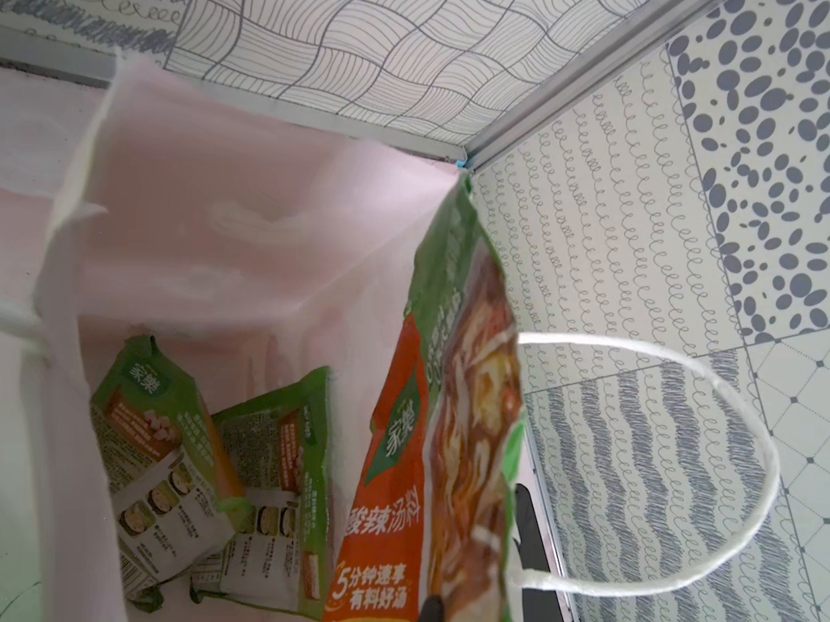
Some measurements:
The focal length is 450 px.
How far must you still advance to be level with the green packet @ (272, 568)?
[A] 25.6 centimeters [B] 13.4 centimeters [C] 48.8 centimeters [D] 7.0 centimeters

[B]

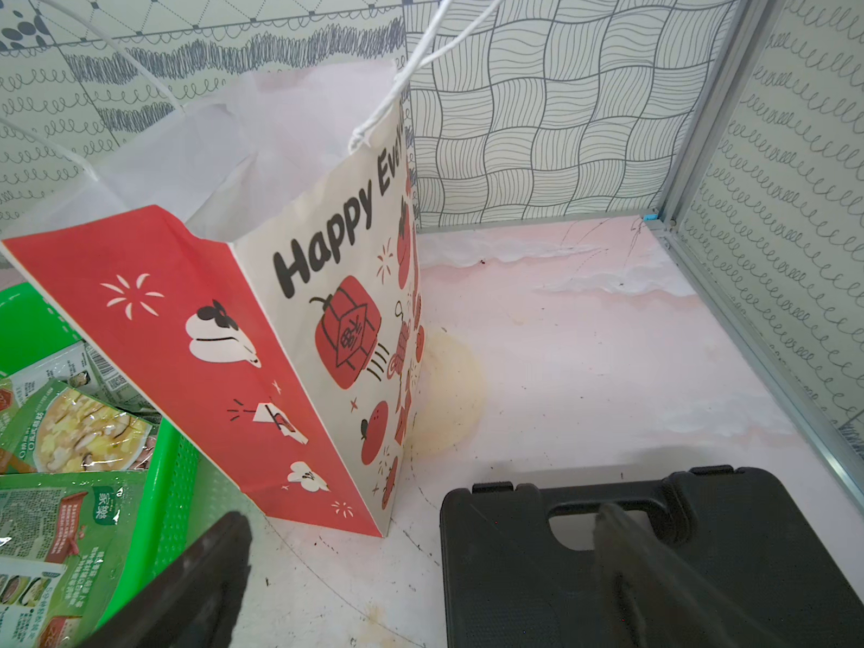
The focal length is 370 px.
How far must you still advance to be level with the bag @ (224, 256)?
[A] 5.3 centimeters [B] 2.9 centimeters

[A]

